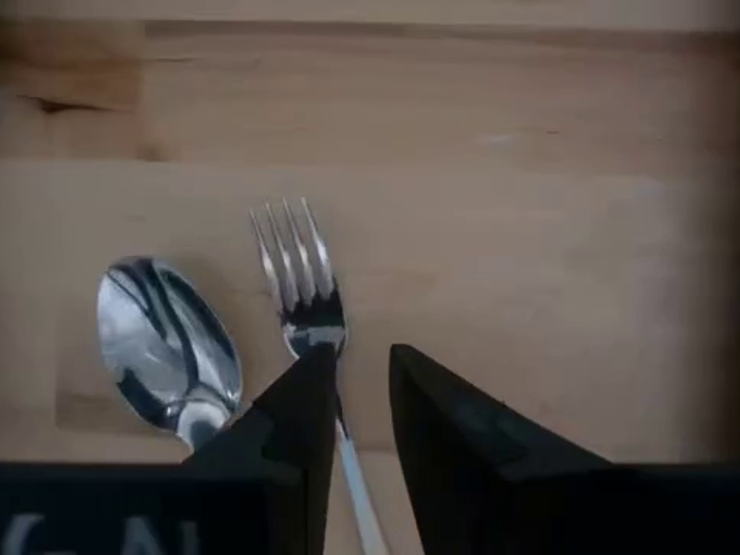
Do you know how far the fingertips are from the spoon near (170, 347)? Use cm. Leave out the unit.

7.7

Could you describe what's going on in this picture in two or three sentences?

A shiny metal spoon and a fork lie side by side on a light brown wooden surface. The dark fingers of a gripper reach in from the bottom of the view, partly covering the handles. The lighting is rather dim, and the right side of the surface is mostly empty.

Compared with the jaws, is the fork near (306, 293) on the left or the right?

left

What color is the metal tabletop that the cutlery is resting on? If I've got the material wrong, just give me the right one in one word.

Wood

